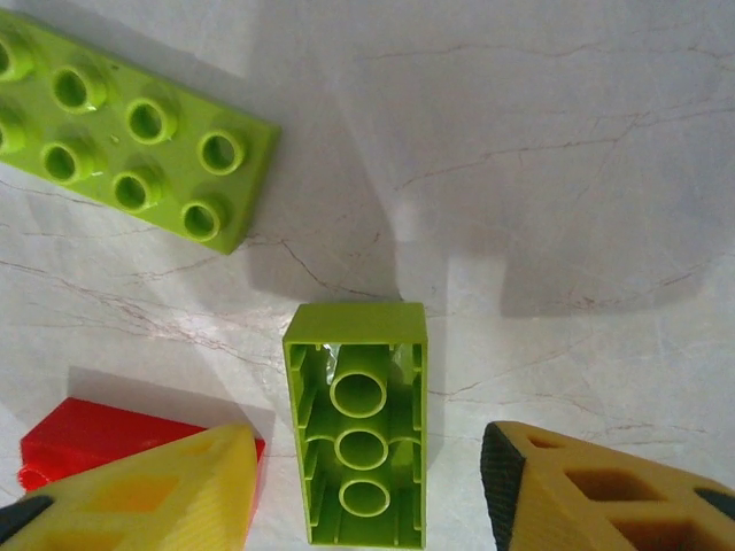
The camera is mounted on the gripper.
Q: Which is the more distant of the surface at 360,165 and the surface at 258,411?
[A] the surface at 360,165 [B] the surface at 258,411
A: B
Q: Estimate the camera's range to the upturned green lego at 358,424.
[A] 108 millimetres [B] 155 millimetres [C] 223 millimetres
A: A
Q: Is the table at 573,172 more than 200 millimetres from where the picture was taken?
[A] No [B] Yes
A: A
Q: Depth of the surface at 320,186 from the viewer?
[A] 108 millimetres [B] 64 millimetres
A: A
